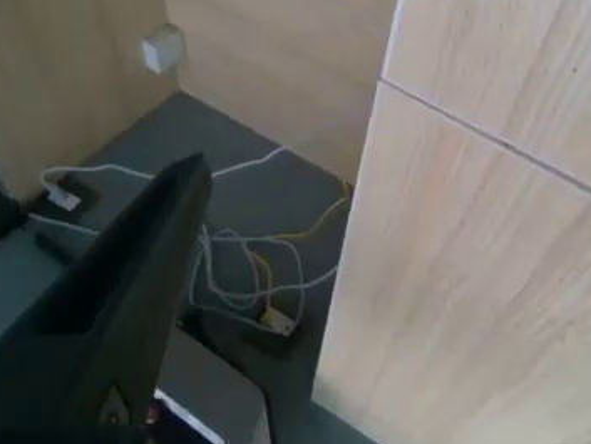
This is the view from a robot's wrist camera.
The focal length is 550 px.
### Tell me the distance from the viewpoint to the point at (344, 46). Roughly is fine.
107 cm

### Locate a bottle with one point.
I can't answer that: there isn't a bottle in the photo.

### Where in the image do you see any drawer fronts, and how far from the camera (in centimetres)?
(560, 225), 39 cm

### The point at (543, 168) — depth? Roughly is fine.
36 cm

